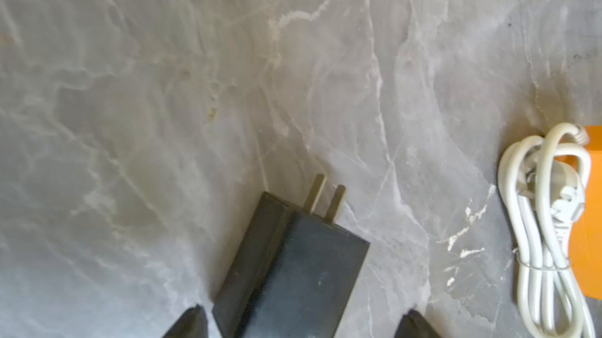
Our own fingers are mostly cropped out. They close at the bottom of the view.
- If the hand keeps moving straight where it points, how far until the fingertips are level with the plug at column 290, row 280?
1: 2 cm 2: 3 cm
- 1
